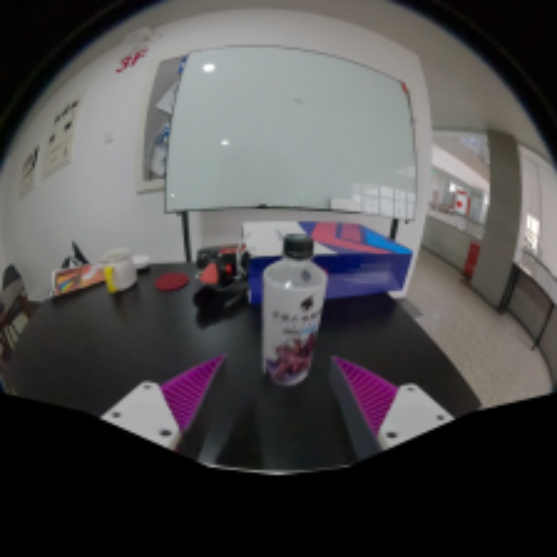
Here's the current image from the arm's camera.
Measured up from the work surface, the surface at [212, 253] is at 6 cm.
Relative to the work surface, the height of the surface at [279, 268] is 16 cm.
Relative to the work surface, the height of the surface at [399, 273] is 5 cm.
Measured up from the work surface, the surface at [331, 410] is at 0 cm.
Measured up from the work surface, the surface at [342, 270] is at 6 cm.
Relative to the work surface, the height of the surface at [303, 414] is 0 cm.
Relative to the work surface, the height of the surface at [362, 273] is 6 cm.
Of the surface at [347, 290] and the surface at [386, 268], the surface at [386, 268] is higher.
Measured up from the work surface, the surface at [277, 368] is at 3 cm.
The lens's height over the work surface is 24 cm.
